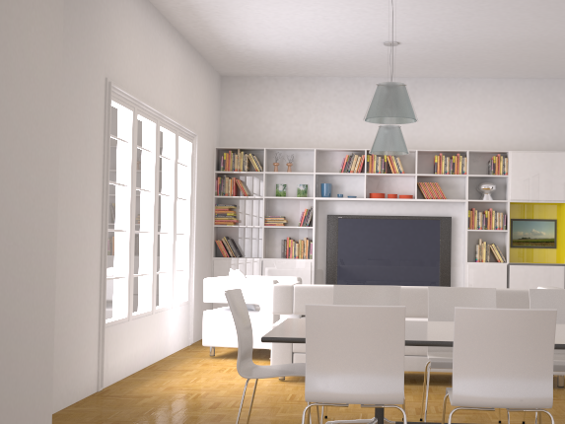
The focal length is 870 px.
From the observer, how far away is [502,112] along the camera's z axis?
38.2 ft

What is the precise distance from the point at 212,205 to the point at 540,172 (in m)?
4.31

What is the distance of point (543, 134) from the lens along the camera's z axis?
11559 mm

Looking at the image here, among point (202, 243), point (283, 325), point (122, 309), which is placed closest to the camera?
point (283, 325)

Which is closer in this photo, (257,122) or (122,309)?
(122,309)

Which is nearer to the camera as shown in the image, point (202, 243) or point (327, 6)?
point (327, 6)

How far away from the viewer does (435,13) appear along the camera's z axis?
8.52m

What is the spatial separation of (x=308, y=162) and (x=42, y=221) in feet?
21.8

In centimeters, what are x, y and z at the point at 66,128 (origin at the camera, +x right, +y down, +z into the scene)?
(-153, -59, 635)

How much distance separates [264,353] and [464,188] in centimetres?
375

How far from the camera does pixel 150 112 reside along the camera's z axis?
28.0ft

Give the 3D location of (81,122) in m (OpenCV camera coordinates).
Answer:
(-1.50, -0.67, 6.65)

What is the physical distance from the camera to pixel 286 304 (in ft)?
25.2

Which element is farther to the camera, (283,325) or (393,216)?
(393,216)

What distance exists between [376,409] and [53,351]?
6.93 feet

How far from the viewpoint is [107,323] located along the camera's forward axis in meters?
7.36

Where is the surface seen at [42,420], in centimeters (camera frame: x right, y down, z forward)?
(-148, 129, 552)

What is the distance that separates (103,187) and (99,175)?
134 mm

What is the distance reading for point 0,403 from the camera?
492 centimetres

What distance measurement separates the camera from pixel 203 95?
10.9 m

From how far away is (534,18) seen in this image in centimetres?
857

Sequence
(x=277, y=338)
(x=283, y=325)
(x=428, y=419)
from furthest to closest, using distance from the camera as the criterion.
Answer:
(x=428, y=419) → (x=283, y=325) → (x=277, y=338)

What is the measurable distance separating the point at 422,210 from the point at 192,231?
318cm
